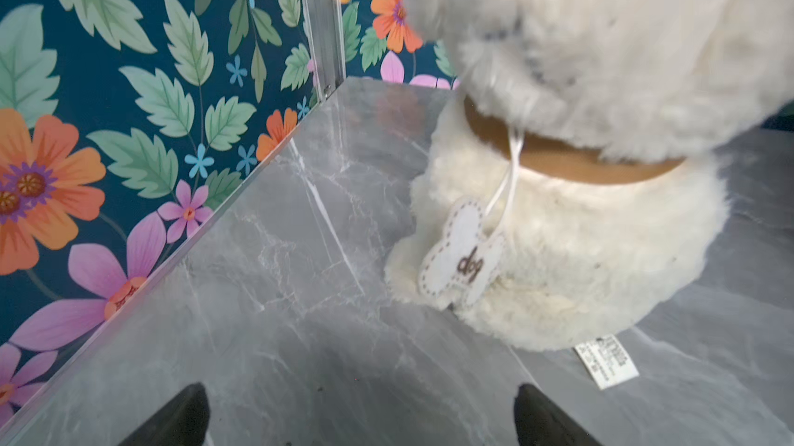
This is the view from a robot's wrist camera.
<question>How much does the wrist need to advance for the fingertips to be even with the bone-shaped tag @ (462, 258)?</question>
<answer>Close to 0.030 m.</answer>
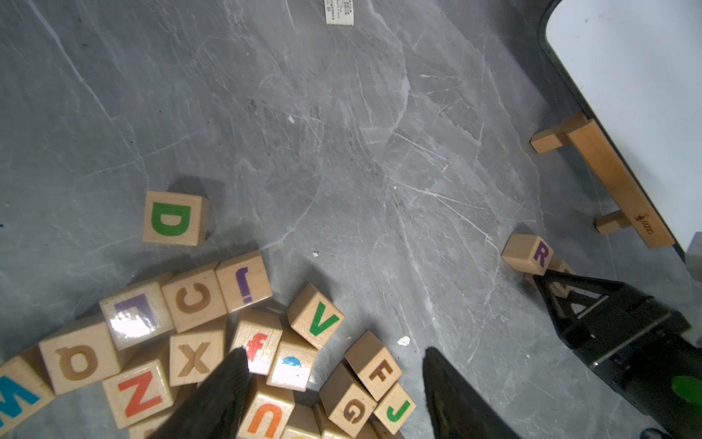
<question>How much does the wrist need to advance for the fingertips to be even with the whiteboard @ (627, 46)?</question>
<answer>Close to 0.181 m.</answer>
